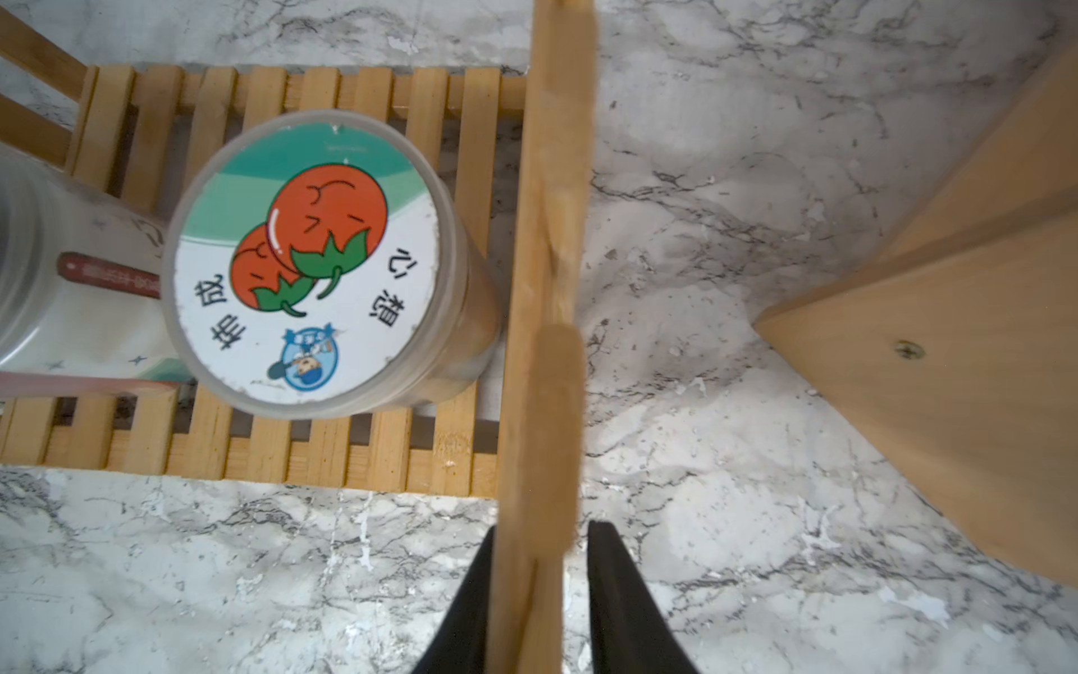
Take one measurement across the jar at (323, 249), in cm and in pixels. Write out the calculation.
True span ~ 8.2 cm
Opposite edges: (303, 111), (348, 414)
Apparent span = sqrt((348 - 303)**2 + (414 - 111)**2) = 306 px
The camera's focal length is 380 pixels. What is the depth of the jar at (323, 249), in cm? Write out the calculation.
Distance = focal length * true span / apparent span = 380 * 8.2 / 306 = 10.2 cm
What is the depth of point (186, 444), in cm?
18.7
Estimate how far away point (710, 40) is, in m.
0.226
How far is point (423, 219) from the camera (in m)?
0.102
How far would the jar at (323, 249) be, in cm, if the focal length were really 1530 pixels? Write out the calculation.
Distance = focal length * true span / apparent span = 1530 * 8.2 / 306 = 41.0 cm
